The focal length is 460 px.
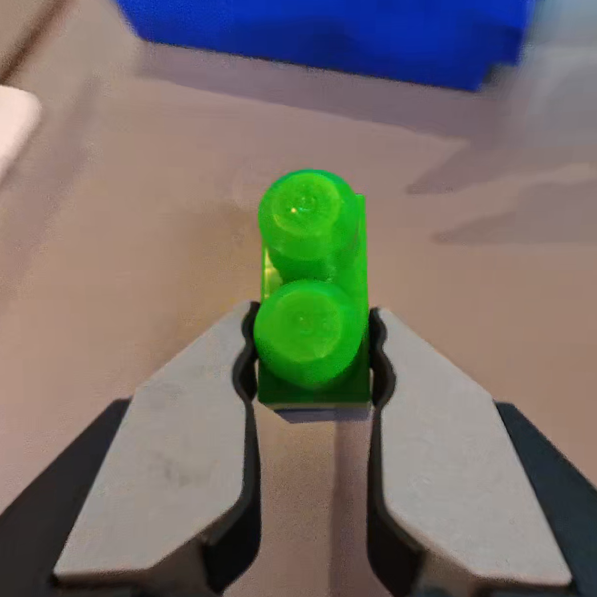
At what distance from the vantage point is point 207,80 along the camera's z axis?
0.361m

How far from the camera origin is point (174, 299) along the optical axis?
28.3 cm

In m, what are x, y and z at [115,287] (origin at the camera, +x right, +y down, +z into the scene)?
(-0.114, -0.004, 0.294)

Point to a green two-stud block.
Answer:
(311, 277)

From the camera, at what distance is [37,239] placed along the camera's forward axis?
32.1 cm

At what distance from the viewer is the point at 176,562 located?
61 millimetres

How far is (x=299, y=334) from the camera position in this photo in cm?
10.8

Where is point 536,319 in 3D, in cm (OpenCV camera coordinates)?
(12.8, 1.3, 24.2)

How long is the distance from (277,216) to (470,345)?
162 mm

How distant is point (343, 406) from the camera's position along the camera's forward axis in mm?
127

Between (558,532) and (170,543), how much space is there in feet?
0.188

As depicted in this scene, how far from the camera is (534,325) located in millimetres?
241

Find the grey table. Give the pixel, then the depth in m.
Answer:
(539, 337), 0.238 m

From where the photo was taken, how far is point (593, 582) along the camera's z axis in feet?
0.185
